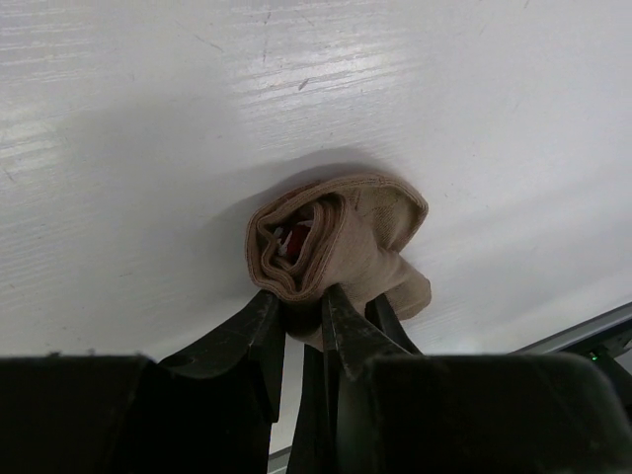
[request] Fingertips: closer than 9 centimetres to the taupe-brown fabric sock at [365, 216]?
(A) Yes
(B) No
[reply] A
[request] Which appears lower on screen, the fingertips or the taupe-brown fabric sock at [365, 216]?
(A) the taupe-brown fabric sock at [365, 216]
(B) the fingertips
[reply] B
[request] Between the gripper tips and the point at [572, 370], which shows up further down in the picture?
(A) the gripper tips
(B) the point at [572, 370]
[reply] B
